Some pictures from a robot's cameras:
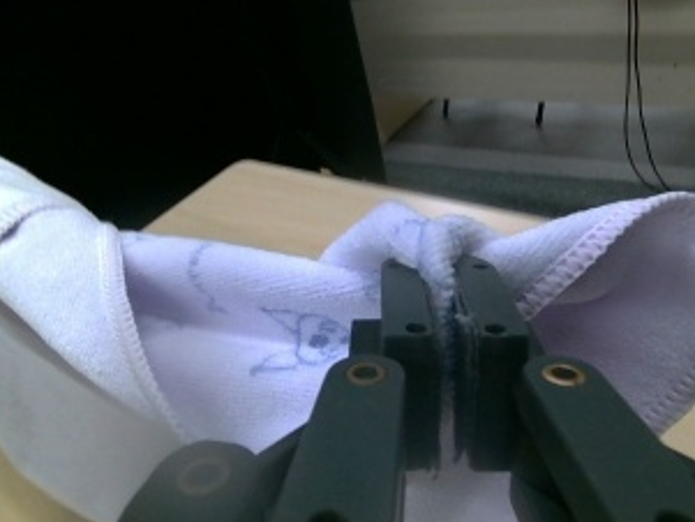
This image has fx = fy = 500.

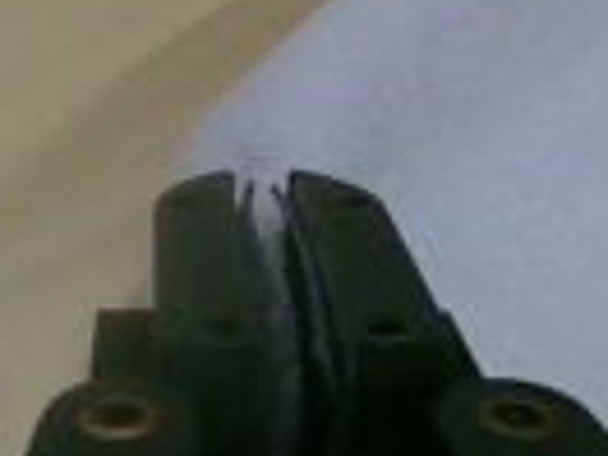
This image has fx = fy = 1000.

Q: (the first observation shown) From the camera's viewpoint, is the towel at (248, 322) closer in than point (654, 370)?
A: nope
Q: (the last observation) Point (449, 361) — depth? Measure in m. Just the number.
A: 0.080
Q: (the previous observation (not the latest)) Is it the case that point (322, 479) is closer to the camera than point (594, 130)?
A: yep
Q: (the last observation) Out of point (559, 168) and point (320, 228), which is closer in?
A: point (320, 228)
